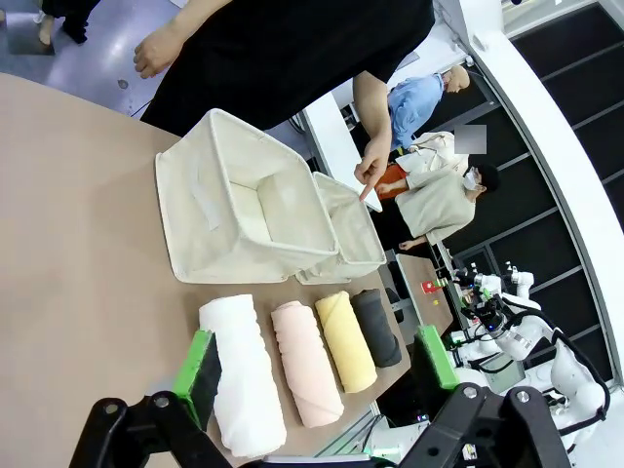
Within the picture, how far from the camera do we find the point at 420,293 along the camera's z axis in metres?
2.066

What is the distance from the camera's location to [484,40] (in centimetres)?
336.0

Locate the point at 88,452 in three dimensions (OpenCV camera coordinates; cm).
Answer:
(-5.8, 5.6, 6.7)

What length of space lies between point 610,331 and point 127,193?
4.161 meters

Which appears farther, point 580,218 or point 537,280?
point 537,280

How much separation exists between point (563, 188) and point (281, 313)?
3.665m

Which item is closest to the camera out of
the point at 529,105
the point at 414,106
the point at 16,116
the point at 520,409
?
the point at 520,409

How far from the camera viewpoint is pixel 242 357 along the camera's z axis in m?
0.415

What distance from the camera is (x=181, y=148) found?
0.498 metres

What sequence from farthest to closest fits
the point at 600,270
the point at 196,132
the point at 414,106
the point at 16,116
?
the point at 600,270 → the point at 414,106 → the point at 196,132 → the point at 16,116

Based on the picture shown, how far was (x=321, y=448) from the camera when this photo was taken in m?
0.550

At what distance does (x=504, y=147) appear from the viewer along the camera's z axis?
351.7cm

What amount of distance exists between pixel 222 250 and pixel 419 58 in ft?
12.560

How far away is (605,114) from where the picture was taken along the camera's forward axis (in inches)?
106.76

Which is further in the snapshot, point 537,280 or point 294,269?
point 537,280

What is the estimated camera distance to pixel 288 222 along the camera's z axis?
0.696m

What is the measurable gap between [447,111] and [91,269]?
13.881 feet

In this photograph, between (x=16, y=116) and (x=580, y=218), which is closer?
(x=16, y=116)

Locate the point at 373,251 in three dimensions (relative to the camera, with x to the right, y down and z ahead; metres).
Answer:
(0.167, 0.030, 0.934)

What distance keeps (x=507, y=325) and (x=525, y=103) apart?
10.694ft

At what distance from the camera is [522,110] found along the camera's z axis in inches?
126.91

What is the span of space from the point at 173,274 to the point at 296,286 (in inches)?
12.34

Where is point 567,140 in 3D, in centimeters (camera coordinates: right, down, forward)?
(274.1, -105.6, 297.2)
